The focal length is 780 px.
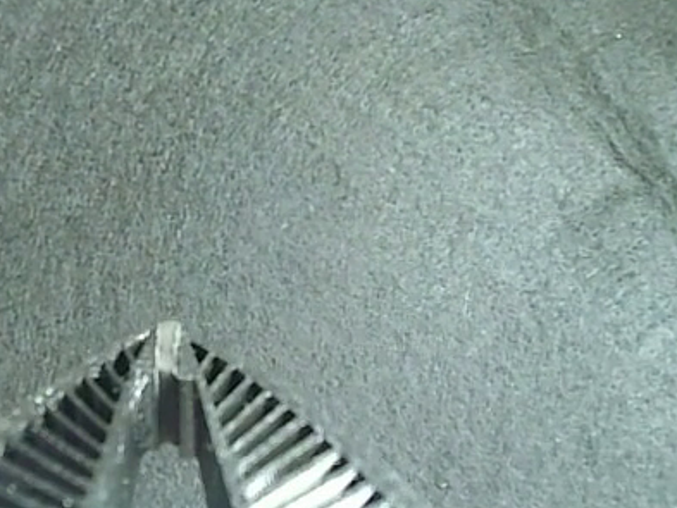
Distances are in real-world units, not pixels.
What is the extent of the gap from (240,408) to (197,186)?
71mm

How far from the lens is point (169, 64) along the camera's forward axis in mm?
173

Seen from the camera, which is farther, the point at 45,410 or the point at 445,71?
the point at 445,71

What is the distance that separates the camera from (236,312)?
0.166m

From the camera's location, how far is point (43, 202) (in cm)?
15.9

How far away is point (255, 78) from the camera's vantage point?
179mm

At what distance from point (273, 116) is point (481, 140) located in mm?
51

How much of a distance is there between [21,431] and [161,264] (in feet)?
0.229

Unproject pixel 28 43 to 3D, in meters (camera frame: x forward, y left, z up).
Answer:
(0.166, 0.068, 0.047)

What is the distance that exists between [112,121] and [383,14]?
0.072m

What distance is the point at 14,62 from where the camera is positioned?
164 mm

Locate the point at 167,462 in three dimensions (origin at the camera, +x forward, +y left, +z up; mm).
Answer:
(152, 33, -41)

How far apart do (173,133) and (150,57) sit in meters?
0.019

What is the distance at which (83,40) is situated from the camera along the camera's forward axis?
16.9 cm

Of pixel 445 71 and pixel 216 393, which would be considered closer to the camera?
pixel 216 393

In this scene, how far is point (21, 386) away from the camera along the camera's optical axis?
14.9 centimetres

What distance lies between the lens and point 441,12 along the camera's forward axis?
19.7 centimetres

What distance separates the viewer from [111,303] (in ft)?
0.519

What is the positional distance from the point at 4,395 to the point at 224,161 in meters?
0.067

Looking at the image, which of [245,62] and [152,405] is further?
[245,62]

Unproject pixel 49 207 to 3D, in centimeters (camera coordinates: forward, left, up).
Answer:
(15.9, 6.1, 1.0)
